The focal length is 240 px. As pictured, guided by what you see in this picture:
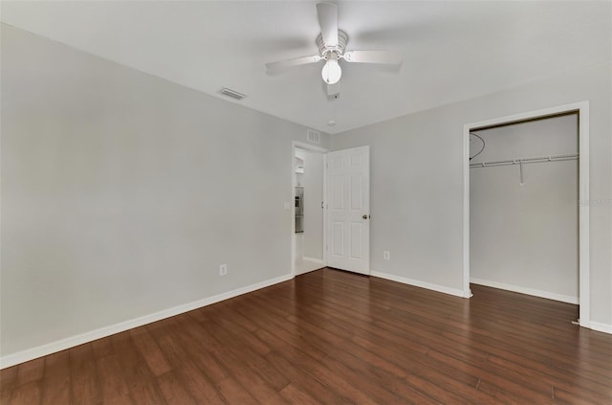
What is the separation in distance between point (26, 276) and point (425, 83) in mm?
4106

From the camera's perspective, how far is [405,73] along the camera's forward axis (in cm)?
248

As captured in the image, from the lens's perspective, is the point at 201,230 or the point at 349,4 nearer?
the point at 349,4

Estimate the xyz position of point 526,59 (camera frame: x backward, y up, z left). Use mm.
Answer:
(-2270, 1345, -2080)

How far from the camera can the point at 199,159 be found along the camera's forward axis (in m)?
2.88

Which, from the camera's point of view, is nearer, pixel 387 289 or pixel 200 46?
pixel 200 46

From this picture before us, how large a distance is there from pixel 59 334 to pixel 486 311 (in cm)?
418

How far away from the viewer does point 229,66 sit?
239cm

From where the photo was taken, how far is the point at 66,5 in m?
1.70

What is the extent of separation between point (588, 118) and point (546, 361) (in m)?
2.32

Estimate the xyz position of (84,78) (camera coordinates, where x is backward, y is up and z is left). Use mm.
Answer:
(-2156, 1106, 1985)

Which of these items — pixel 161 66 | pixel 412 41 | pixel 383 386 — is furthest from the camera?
pixel 161 66

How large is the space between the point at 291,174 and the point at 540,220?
11.4ft

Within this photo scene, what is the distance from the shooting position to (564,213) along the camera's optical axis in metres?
3.02

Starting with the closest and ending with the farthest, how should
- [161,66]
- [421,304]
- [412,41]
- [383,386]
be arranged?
[383,386] → [412,41] → [161,66] → [421,304]

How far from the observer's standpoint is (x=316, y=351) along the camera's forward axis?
200 cm

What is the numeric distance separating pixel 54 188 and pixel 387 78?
3269mm

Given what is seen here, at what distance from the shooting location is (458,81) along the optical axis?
8.75 ft

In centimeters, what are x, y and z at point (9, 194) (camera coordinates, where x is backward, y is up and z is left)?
(-184, 6, 227)

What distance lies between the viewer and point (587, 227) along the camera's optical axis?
2383 millimetres

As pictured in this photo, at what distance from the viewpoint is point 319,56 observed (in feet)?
6.27

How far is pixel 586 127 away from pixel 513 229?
4.86ft

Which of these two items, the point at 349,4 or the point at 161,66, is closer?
the point at 349,4
